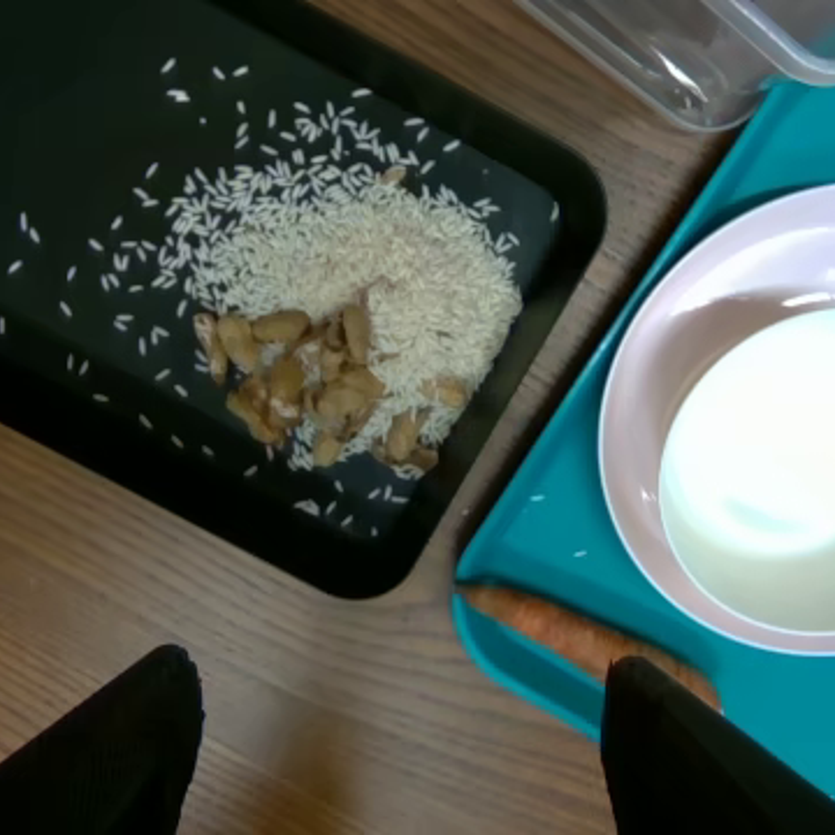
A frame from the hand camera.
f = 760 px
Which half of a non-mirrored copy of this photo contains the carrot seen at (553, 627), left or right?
Right
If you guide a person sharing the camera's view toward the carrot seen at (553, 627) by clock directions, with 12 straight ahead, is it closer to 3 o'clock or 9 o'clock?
3 o'clock
